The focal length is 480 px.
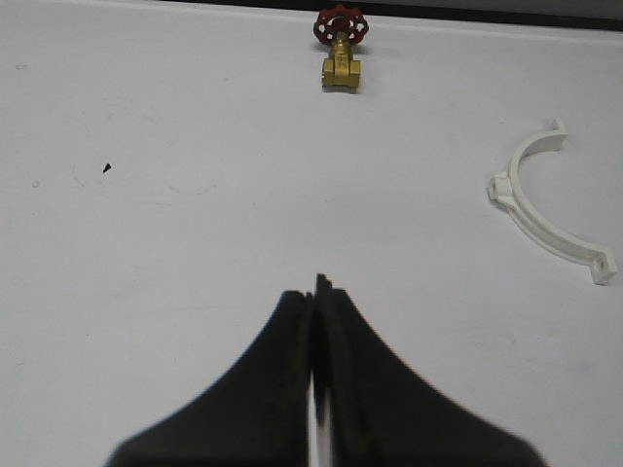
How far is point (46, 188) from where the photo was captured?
36.2 centimetres

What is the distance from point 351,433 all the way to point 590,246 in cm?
34.5

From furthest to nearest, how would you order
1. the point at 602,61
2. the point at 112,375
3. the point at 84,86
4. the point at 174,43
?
the point at 602,61 → the point at 174,43 → the point at 84,86 → the point at 112,375

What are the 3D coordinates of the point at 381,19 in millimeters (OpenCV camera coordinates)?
(74, -208, 519)

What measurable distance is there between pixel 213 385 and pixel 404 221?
30.8 cm

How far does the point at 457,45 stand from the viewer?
19.85 inches

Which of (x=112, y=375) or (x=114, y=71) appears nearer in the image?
(x=112, y=375)

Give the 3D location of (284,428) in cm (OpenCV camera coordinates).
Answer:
(-0.4, 2.8, 6.2)

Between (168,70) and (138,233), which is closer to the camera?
(138,233)

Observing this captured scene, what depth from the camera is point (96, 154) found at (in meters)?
0.384

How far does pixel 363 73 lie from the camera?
1.533 ft

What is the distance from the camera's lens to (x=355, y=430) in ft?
0.210

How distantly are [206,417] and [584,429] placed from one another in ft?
1.010

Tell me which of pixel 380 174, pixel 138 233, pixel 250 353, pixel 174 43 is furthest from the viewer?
pixel 174 43

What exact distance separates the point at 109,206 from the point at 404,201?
0.226 metres

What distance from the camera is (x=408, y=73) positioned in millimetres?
473

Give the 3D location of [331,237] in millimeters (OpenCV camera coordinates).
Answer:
(14, 19, 356)

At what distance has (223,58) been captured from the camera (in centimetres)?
46.4

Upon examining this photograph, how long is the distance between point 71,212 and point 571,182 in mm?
399

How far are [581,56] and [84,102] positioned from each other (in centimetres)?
49.5

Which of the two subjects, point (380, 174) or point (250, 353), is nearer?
point (250, 353)

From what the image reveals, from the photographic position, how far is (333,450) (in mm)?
74

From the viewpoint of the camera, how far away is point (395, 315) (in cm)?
32.5
